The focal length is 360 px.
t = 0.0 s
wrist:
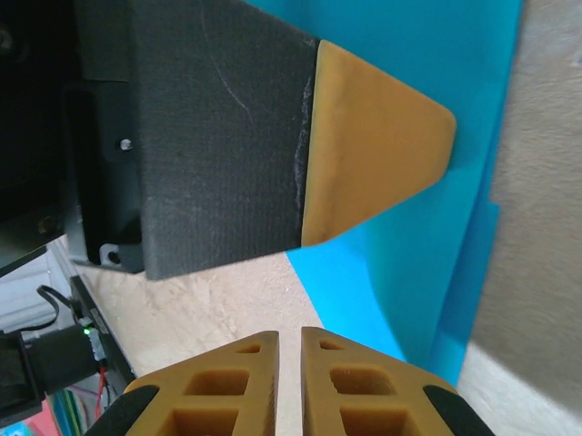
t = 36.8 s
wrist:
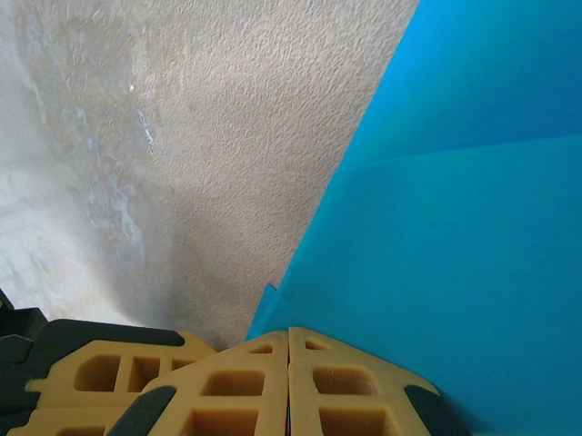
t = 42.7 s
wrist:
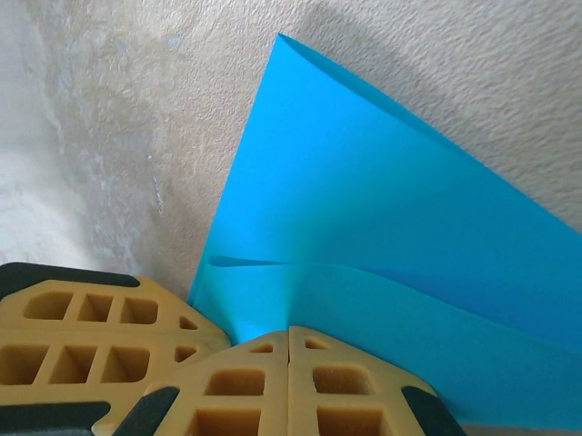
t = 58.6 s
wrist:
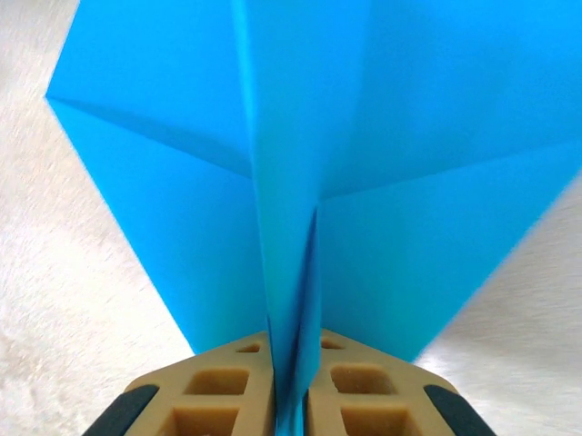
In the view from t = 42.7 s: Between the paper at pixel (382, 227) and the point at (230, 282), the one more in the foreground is the paper at pixel (382, 227).
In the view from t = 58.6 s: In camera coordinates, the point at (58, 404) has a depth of 0.13 metres.
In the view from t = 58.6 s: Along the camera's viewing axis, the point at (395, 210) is 0.09 metres out.
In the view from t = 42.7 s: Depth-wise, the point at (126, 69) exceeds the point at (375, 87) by 0.04 metres.
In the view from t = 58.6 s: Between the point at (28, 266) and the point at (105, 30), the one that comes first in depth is the point at (105, 30).
